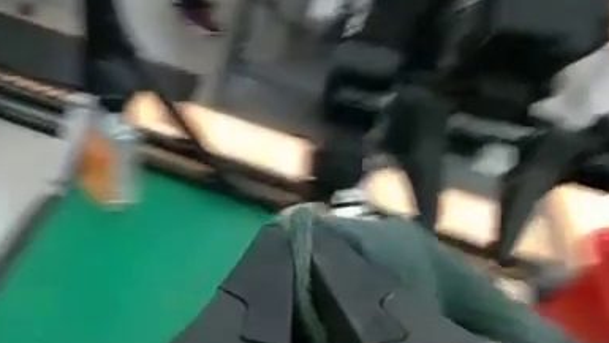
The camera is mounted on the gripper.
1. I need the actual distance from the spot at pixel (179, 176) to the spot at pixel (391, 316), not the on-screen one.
78.8 centimeters.
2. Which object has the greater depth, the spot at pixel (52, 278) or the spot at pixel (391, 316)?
The spot at pixel (52, 278).
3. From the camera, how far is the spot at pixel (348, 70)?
31.8 centimeters.
